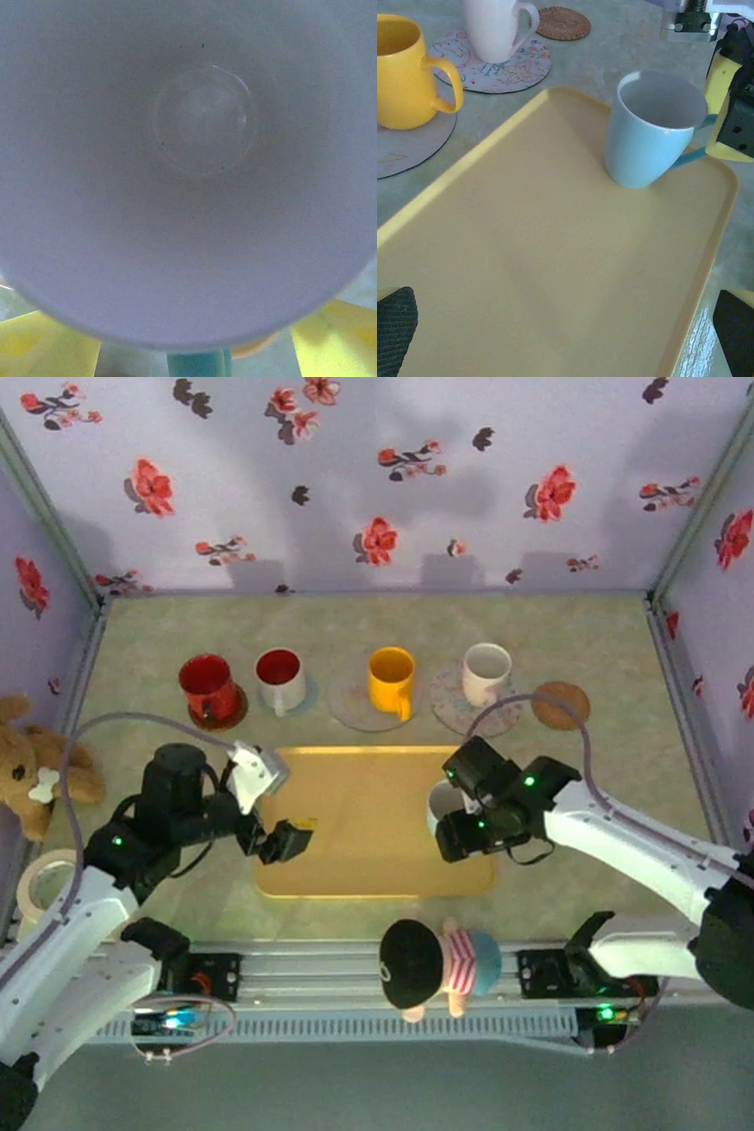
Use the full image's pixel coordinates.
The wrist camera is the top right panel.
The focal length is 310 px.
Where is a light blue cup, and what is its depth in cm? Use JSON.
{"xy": [654, 129], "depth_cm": 25.6}
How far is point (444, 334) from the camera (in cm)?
24.1
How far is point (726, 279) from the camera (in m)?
0.295
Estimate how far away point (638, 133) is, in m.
0.267
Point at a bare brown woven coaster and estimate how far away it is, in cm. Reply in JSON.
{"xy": [564, 22], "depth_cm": 54.1}
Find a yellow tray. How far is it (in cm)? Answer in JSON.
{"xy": [545, 260], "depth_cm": 28.5}
